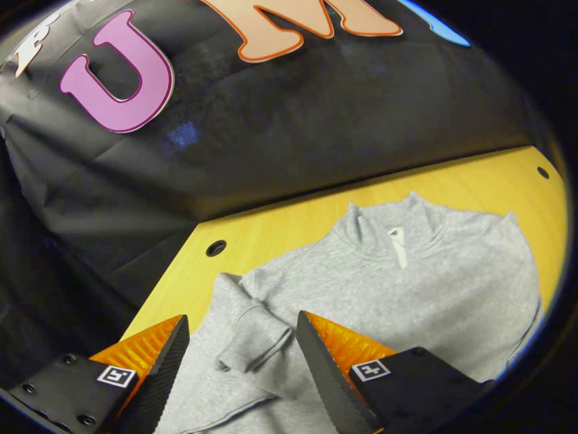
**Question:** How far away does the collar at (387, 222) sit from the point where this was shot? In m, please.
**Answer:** Somewhere near 0.332 m.

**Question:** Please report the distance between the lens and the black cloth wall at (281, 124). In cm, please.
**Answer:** 37.9 cm from the camera.

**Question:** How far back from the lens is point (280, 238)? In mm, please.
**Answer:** Around 415 mm.

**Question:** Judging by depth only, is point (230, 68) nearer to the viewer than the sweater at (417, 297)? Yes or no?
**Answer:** no

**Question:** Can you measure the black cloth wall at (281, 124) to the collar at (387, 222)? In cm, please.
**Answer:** About 26.7 cm apart.

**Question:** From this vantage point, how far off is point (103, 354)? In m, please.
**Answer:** Roughly 0.057 m.

